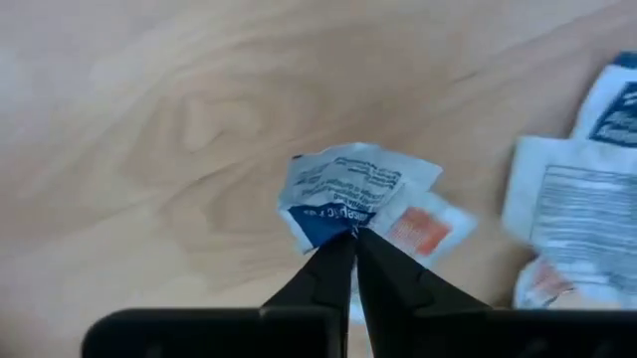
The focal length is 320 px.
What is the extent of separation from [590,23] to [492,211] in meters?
0.059

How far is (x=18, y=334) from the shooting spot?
0.505 feet

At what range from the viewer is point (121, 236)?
0.125 metres

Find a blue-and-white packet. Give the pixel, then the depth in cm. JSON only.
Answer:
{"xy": [342, 189], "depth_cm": 10.4}

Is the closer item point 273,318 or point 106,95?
point 273,318

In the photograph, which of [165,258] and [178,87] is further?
[165,258]

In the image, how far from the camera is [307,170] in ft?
0.347

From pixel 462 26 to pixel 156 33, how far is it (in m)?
0.087

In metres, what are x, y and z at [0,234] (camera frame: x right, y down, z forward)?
(-0.130, 0.021, 0.130)

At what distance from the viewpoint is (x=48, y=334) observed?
6.00 inches

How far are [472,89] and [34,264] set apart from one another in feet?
0.595

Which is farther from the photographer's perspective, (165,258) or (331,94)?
(165,258)

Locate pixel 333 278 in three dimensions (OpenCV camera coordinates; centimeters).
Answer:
(0.3, 2.1, 6.9)

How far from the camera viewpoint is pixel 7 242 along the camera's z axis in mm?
131

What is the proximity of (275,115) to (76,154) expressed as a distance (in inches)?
2.88

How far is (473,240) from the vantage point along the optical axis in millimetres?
114

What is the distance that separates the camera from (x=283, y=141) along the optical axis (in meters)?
0.104

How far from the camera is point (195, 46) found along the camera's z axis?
9.4 centimetres
